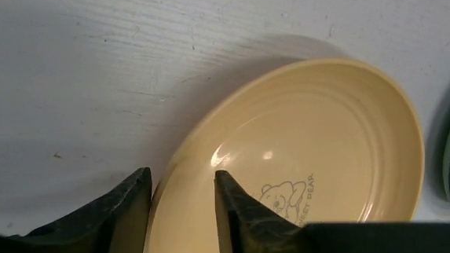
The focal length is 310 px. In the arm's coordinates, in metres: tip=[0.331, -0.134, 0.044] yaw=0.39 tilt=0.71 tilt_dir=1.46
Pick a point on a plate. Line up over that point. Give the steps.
Plate: at (320, 138)
Spot straight below the gripper: (175, 170)
Error right in the image ≈ 0.101 m
Error up in the image ≈ 0.005 m
Image right, in the arm's axes = (cos(yaw), sin(yaw)) = (cos(0.39), sin(0.39)) = (0.925, 0.380)
Image up, in the arm's axes = (-sin(yaw), cos(yaw)) = (-0.380, 0.925)
Move = error right * image right + error up * image up = 0.101 * (0.925, 0.380) + 0.005 * (-0.380, 0.925) = (0.092, 0.043) m
Goal = tip + move = (0.331, -0.134) + (0.092, 0.043) = (0.423, -0.091) m
Length of the move = sqrt(0.092^2 + 0.043^2) = 0.102 m
Lined up before the move (within 0.02 m)? 0.102 >= 0.02, so no
